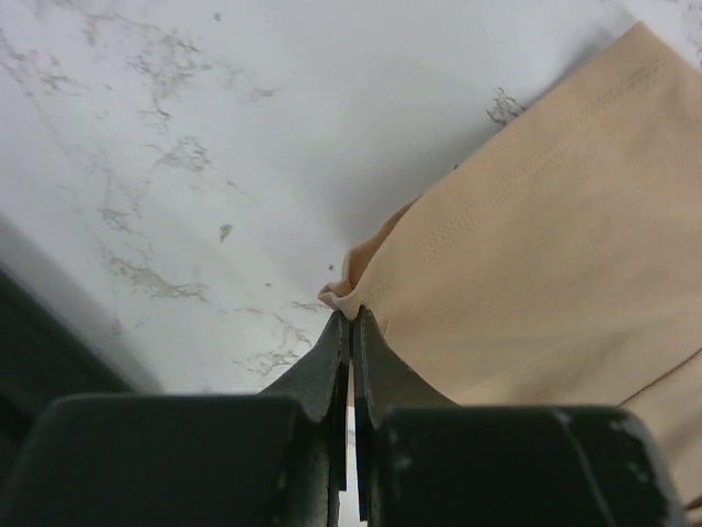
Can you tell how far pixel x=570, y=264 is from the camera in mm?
Approximately 187 millimetres
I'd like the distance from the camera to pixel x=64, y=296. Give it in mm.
Approximately 278 millimetres
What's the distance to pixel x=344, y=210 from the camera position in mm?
Approximately 214 millimetres
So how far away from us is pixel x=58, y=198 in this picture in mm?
Approximately 254 millimetres
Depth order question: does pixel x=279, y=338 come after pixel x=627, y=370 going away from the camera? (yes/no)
Yes
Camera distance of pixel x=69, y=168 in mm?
Approximately 245 millimetres
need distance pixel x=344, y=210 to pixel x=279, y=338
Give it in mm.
Approximately 87 millimetres
